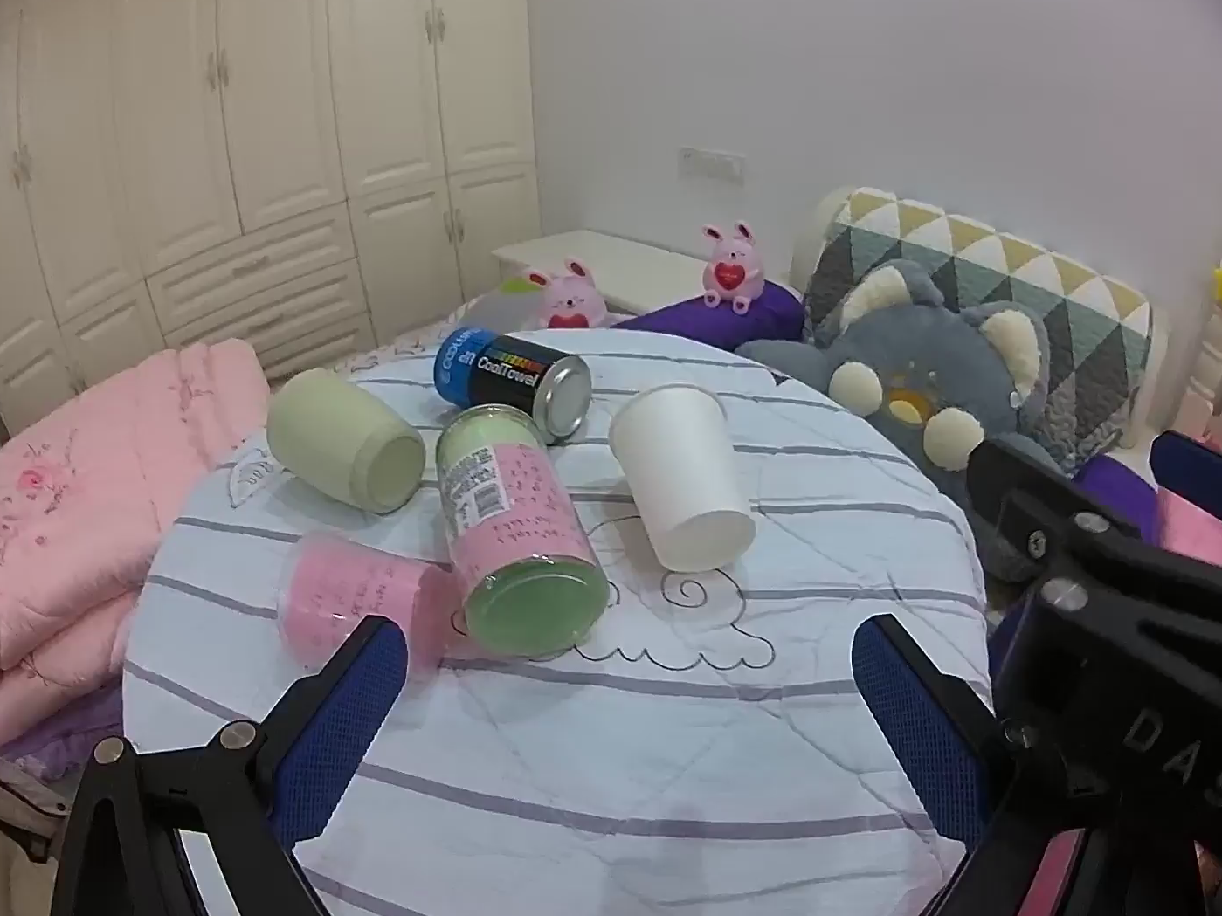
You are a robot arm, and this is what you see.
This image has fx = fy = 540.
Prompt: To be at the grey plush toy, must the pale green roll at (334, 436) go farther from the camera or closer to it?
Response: farther

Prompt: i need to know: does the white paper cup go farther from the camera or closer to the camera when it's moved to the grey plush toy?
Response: farther

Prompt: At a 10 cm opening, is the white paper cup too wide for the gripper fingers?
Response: no

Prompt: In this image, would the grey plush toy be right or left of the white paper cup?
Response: right

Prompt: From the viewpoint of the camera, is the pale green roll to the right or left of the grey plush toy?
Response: left

